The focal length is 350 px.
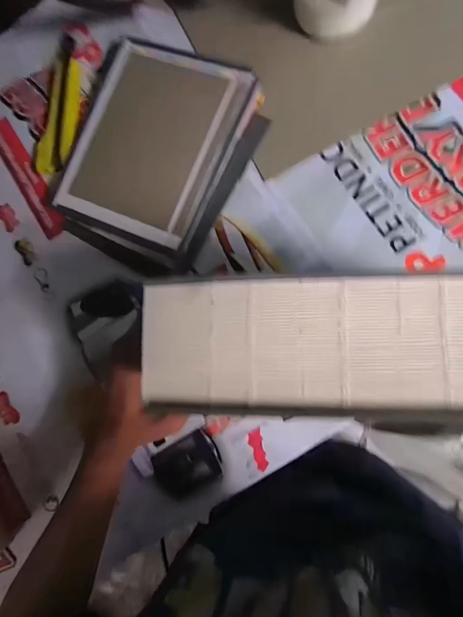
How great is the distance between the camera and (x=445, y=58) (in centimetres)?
37.2

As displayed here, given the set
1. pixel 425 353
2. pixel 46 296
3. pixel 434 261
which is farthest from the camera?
pixel 46 296

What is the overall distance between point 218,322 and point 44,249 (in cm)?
29.4

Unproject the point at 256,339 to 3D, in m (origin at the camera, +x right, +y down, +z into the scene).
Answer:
(0.015, 0.018, 0.199)

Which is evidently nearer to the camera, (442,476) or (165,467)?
(165,467)

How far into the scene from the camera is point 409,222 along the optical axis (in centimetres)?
34.6

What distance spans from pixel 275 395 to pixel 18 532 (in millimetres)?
363

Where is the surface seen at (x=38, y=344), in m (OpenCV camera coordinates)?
(-0.220, 0.041, 0.392)

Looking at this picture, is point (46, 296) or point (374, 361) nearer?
point (374, 361)

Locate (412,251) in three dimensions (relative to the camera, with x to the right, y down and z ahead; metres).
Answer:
(0.179, -0.056, 0.343)

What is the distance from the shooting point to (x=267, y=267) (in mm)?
349

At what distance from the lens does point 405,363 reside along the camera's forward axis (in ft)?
0.608

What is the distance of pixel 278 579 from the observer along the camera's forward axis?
0.251 metres

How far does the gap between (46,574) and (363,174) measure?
46.2 cm

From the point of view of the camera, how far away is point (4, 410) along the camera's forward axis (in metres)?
0.384

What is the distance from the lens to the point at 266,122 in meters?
0.373

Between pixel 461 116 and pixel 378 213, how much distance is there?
12.6cm

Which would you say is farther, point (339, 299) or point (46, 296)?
point (46, 296)

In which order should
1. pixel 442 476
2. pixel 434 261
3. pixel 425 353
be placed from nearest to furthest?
pixel 425 353 < pixel 434 261 < pixel 442 476

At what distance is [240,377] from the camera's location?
0.198 metres

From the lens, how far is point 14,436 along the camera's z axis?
14.82 inches

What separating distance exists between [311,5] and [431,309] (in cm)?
35.4

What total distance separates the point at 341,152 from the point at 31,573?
0.485 m
